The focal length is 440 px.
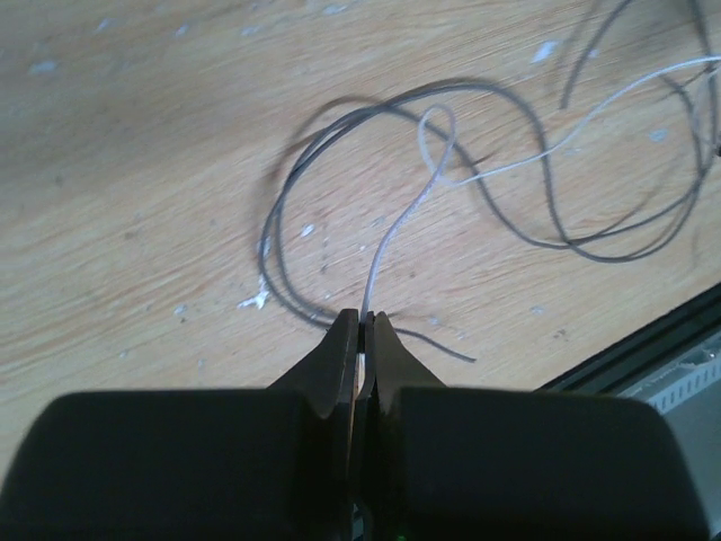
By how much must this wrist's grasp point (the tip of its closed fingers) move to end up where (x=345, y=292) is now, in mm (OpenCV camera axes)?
(-3, -6, 101)

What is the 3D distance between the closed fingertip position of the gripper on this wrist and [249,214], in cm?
9.1

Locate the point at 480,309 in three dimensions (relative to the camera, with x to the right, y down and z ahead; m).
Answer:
(0.080, 0.025, 0.295)

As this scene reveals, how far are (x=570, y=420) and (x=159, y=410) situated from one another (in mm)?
31

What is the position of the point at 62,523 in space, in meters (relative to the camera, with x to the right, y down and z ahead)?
(-0.020, 0.017, 0.029)

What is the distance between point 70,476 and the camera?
3.0cm

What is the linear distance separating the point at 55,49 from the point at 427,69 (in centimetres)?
15.6

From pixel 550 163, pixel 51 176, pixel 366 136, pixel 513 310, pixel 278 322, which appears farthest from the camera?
pixel 513 310

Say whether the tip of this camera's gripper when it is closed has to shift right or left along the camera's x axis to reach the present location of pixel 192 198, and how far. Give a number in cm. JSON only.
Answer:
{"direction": "left", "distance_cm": 7.1}

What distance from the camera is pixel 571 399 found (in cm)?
3.4

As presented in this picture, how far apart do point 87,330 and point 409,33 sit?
8.14 inches

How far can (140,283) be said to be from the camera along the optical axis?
207 millimetres

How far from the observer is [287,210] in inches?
8.62

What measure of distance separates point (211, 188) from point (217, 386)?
111 mm

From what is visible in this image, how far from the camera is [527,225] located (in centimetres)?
28.0

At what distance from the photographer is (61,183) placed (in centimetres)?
17.9

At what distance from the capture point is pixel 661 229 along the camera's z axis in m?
0.330

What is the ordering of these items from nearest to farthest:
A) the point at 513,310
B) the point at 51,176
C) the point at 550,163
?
the point at 51,176, the point at 550,163, the point at 513,310

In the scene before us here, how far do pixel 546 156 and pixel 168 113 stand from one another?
20.8 cm

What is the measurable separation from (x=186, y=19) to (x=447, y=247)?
0.174m

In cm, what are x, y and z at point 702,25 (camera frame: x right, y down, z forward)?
(20.7, -14.9, 26.5)

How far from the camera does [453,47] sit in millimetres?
216

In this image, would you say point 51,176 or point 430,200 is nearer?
point 51,176

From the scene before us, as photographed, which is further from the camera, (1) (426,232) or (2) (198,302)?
(1) (426,232)

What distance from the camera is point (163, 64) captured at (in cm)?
17.6

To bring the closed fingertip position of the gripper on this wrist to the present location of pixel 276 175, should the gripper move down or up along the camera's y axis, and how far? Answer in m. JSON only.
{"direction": "up", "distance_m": 0.064}

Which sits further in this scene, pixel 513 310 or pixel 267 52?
pixel 513 310
